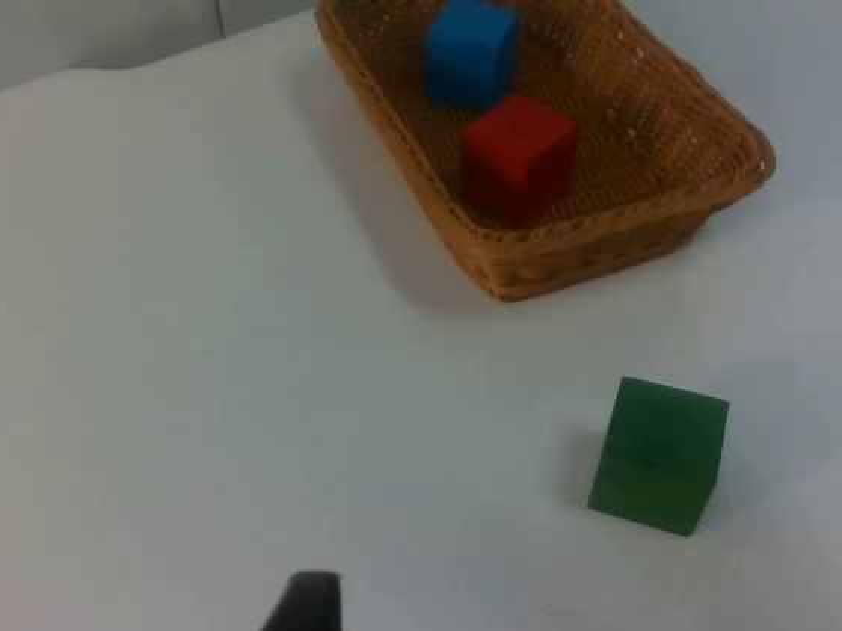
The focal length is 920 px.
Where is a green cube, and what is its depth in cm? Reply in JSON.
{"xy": [657, 458], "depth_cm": 41.6}
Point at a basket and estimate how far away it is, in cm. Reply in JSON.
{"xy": [586, 248], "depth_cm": 51.1}
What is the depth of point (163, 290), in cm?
56.3
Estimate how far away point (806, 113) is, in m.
0.650
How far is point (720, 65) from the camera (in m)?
0.692
